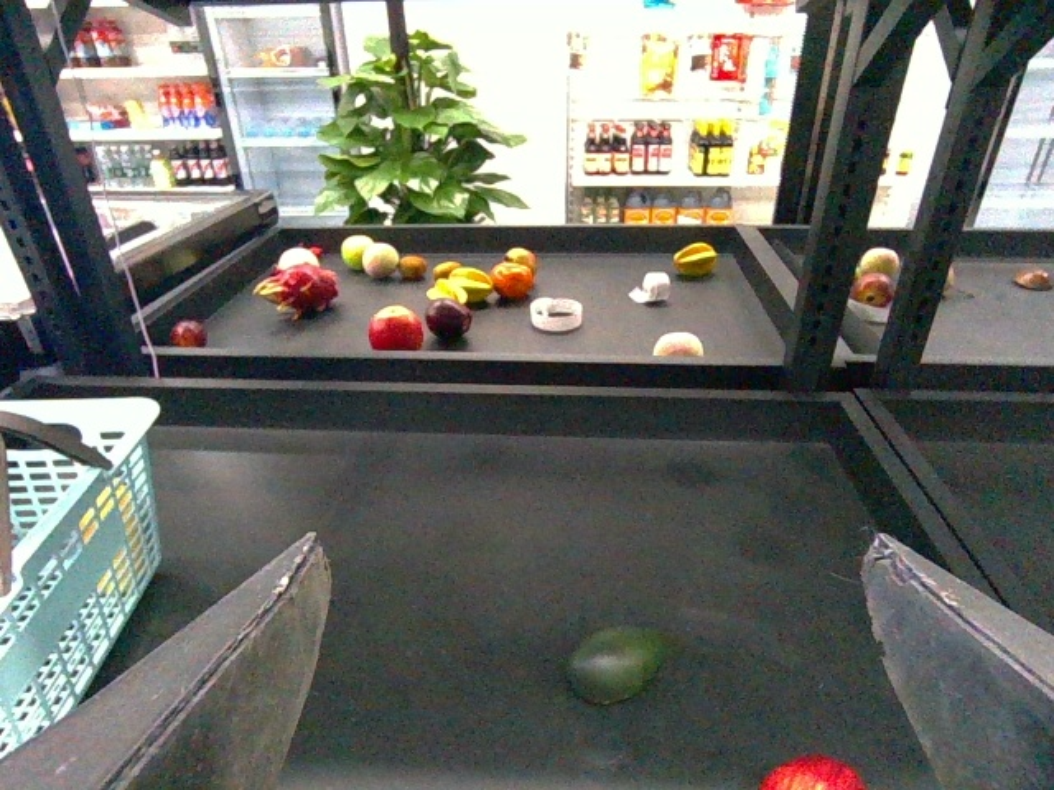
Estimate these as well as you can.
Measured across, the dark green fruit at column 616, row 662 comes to 81 mm.
